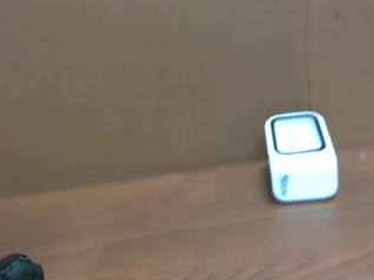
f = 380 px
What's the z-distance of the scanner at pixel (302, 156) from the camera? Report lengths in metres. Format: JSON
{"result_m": 0.515}

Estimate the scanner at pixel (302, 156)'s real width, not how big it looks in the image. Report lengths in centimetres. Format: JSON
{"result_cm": 9.1}

